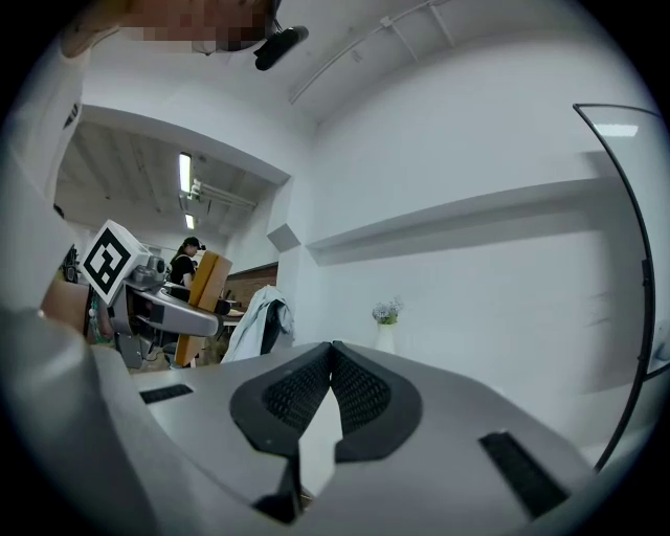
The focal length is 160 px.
> what depth is point [340, 331] at
I'd estimate 39.9 inches.
> Estimate the extra distance from the camera to point [247, 176] compared with point [407, 243].
67.8 inches more distance.
> Point [420, 264] — depth?
Roughly 29.1 inches.
> Which one's further back, point [373, 235] or point [392, 197]?
Point [373, 235].
> how about point [371, 161], is it farther than 70 inches from the camera
Reply YES or NO.
NO
> Find the distance between point [247, 176] and point [392, 197].
Close to 116.8 inches.
> Tell me how far it is between point [420, 264] and point [340, 331].
Roughly 25.8 inches in a straight line.
